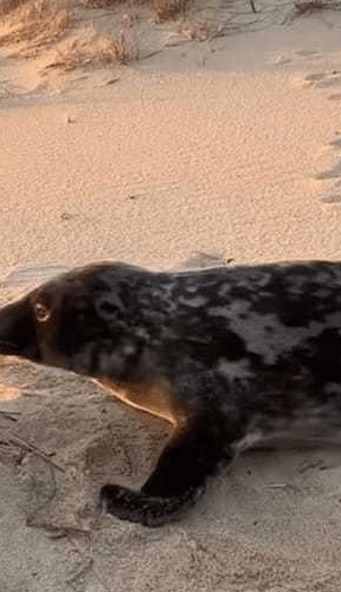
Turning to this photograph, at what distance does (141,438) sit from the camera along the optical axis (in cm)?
307

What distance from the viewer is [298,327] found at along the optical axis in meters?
3.05

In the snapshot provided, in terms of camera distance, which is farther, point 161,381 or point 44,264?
point 44,264

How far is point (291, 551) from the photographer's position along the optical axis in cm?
257

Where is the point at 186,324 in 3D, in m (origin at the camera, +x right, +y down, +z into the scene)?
(0.04, 0.08, 3.07)

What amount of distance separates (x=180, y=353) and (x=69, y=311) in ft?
1.09

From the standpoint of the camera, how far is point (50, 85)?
832 cm

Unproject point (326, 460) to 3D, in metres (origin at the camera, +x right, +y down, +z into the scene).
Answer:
(0.41, 0.43, 2.99)

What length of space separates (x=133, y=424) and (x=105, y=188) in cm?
319

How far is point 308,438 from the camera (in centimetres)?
301

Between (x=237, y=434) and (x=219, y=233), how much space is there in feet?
8.06

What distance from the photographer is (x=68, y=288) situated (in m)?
3.16

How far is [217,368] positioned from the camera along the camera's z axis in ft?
9.84

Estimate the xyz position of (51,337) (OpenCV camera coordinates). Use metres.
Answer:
(-0.32, 0.11, 3.12)

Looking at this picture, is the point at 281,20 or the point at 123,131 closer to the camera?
the point at 123,131

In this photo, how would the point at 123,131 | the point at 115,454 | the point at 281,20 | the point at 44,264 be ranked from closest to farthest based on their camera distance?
the point at 115,454 < the point at 44,264 < the point at 123,131 < the point at 281,20

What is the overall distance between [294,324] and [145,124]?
173 inches

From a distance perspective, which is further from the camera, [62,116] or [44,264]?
[62,116]

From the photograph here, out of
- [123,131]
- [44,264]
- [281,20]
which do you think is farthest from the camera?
[281,20]

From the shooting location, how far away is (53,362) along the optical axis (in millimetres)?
3136

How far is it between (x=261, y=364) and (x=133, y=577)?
0.75 meters

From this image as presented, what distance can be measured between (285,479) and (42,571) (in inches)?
27.9

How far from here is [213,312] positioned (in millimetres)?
3084
